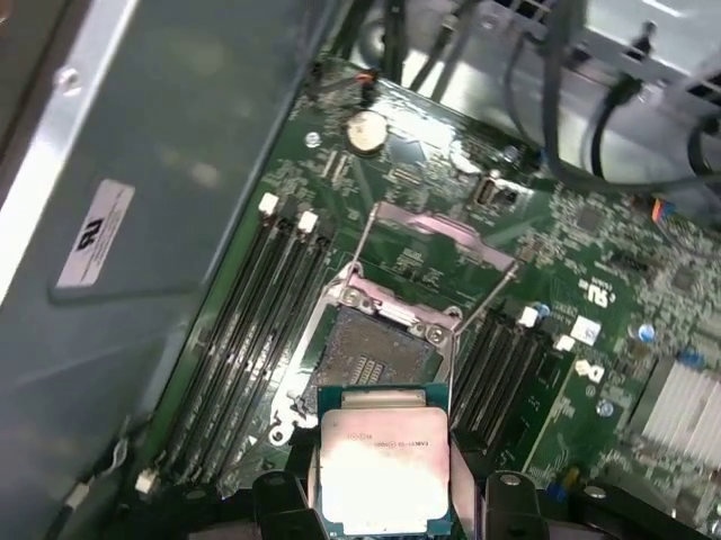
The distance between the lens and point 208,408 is 0.230 m.
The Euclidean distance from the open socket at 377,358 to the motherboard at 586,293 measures 0.114 m.
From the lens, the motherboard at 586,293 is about 0.231 m away.
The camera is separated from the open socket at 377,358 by 0.228 m.
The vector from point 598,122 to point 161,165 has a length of 0.219 m.
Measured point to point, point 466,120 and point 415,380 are 0.136 m apart.
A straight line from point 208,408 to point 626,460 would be 0.221 m long.
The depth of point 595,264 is 0.231 m.
